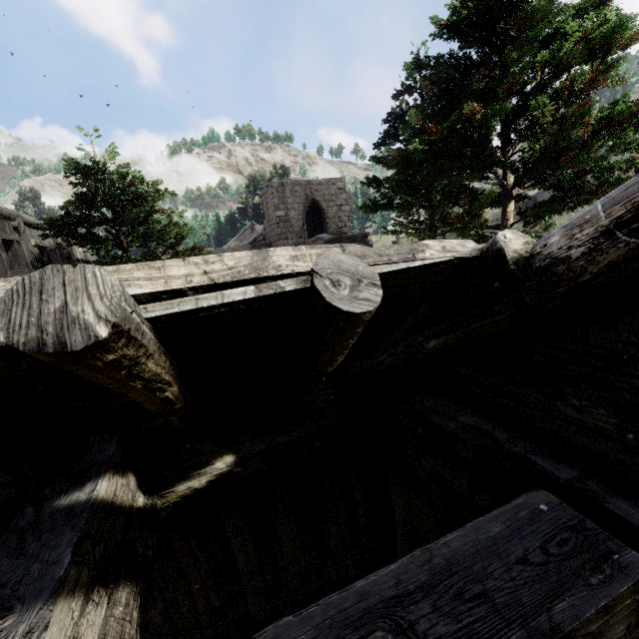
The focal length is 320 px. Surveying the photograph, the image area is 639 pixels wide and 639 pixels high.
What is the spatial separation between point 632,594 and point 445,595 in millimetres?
591

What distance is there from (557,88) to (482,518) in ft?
29.7

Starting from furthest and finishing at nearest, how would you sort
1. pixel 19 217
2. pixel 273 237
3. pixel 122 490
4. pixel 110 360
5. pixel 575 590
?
1. pixel 273 237
2. pixel 19 217
3. pixel 122 490
4. pixel 575 590
5. pixel 110 360

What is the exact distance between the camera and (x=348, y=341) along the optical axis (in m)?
1.44

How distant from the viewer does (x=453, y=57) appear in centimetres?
693

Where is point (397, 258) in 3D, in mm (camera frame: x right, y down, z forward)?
(346, -271, 1409)

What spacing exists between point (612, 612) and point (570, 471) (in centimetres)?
58

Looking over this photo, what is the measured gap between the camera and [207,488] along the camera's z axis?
3023mm

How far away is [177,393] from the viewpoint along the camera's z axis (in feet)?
5.16

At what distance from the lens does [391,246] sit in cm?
4603

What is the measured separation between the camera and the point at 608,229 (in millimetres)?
1146

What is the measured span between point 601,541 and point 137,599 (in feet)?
7.25

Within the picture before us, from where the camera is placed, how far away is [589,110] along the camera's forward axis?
4.99m

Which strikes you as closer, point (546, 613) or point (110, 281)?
point (110, 281)

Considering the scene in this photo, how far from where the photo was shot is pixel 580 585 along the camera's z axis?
3.34 ft

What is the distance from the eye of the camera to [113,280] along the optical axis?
2.90ft

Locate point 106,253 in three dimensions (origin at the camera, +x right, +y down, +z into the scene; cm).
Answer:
(-642, -200, 962)

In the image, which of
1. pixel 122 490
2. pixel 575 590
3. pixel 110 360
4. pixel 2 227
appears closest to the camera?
pixel 110 360

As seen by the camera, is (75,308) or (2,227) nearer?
(75,308)

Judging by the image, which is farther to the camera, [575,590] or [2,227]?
[2,227]

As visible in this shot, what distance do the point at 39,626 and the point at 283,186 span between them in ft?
80.8

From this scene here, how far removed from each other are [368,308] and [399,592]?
950 millimetres

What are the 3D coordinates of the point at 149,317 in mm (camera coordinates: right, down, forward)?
(-555, -8, 1042)
